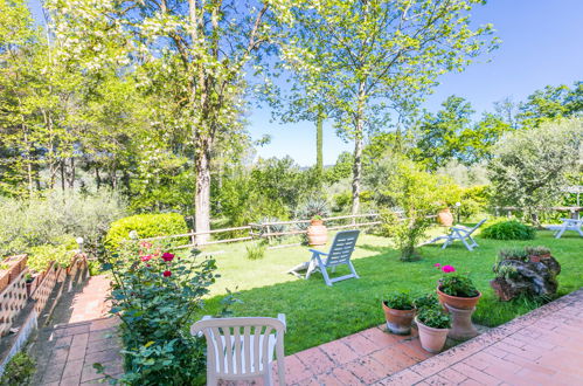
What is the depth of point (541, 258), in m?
3.521
